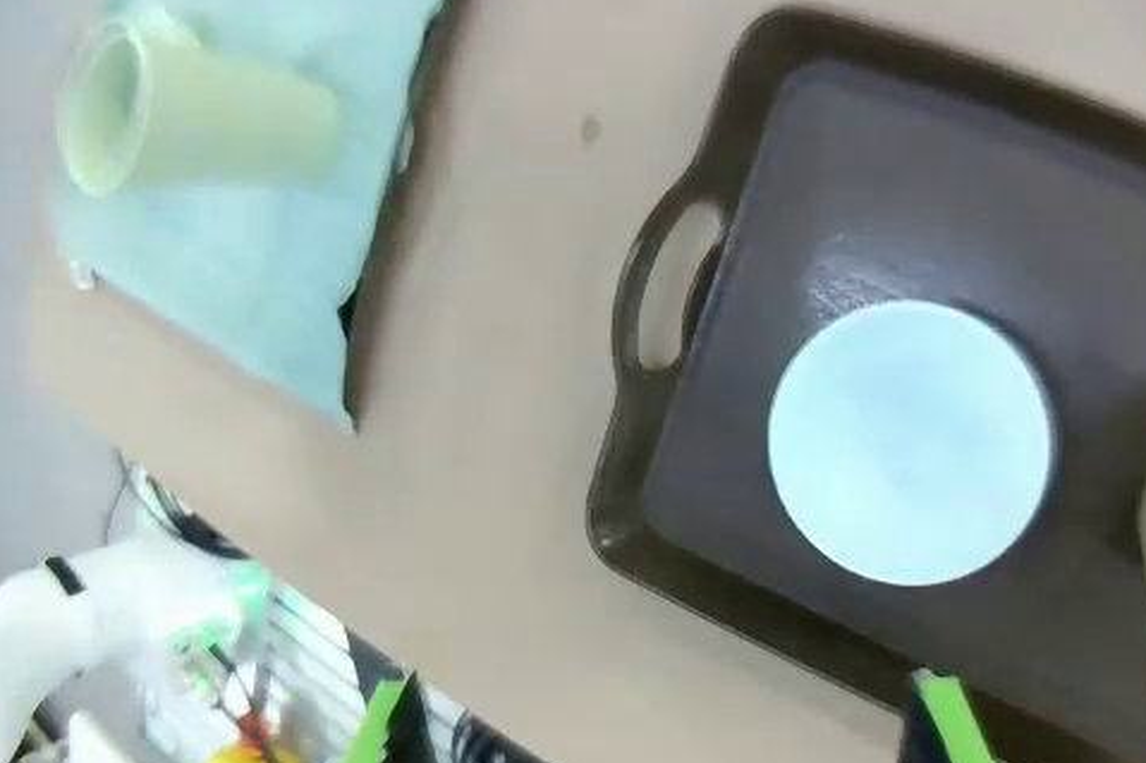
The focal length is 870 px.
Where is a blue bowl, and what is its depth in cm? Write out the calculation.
Pixel: (910, 441)
Opposite edges: (911, 300), (911, 584)
Apparent size = 584 − 300 = 284 px
Real size ≈ 11.4 cm
Distance from the camera = focal length × real size / apparent size = 870 × 11.4 / 284 = 34.9 cm
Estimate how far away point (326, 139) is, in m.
0.47
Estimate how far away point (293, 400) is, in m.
0.55
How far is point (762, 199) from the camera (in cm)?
39.5
